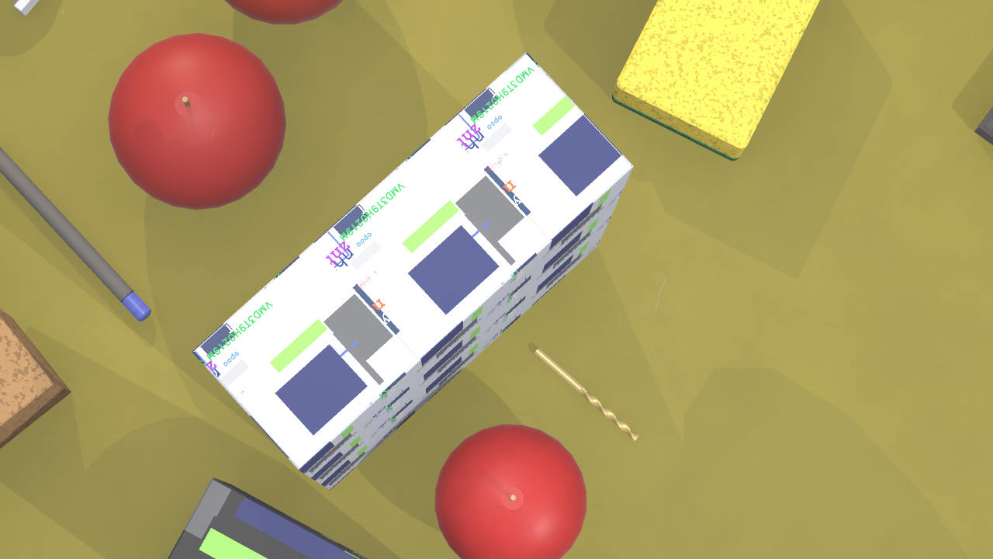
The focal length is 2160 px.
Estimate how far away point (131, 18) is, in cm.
104.6
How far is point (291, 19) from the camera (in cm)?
100.6
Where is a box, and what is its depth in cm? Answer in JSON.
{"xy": [420, 274], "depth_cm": 82.2}
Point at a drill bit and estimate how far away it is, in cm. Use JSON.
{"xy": [582, 390], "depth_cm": 102.4}
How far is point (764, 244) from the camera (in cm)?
103.8
